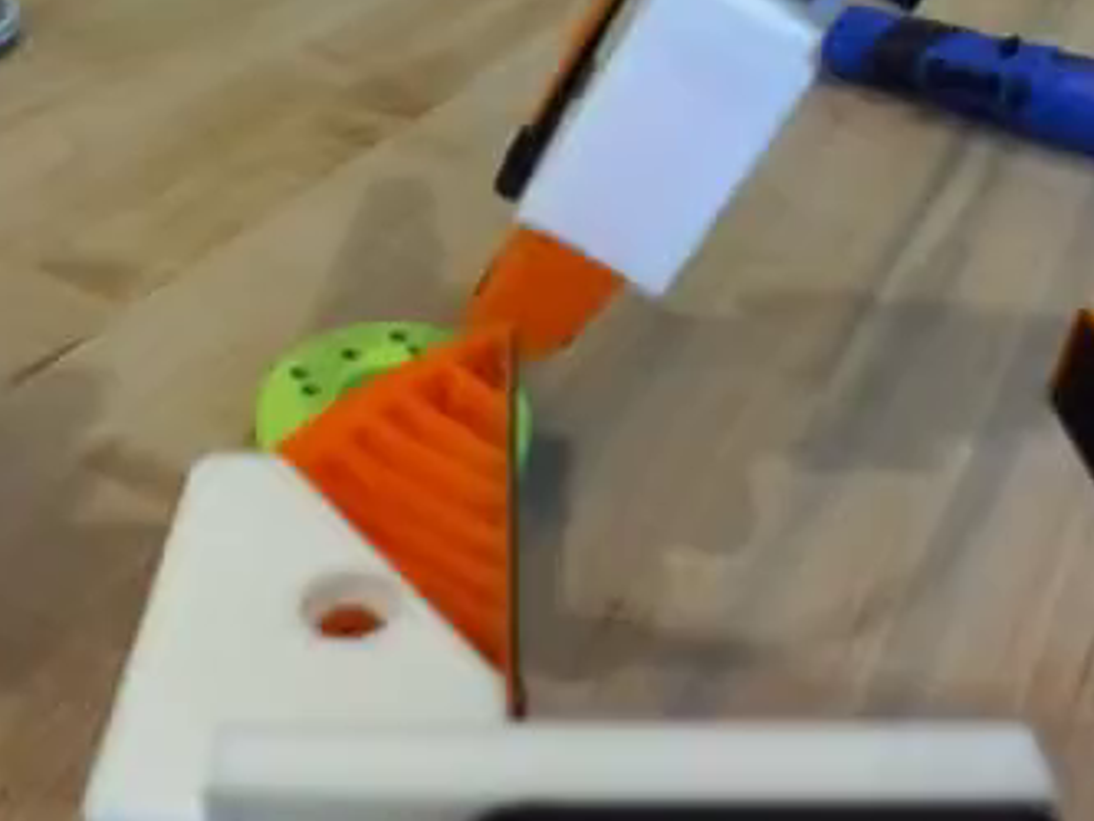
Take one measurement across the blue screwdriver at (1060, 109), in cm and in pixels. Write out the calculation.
True span ≈ 4.2 cm
Edges: (1053, 142), (1073, 55)
Span in pixels = √((1073 - 1053)² + (142 - 55)²) = 89 px
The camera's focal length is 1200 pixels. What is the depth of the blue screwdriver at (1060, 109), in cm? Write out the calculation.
Distance = focal length · true span / span in pixels = 1200 · 4.2 / 89 = 56.6 cm
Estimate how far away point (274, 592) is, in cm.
11.4
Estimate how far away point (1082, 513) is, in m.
0.400
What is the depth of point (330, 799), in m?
0.089
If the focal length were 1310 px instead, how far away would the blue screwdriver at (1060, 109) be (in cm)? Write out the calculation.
Distance = focal length · true span / span in pixels = 1310 · 4.2 / 89 = 61.8 cm
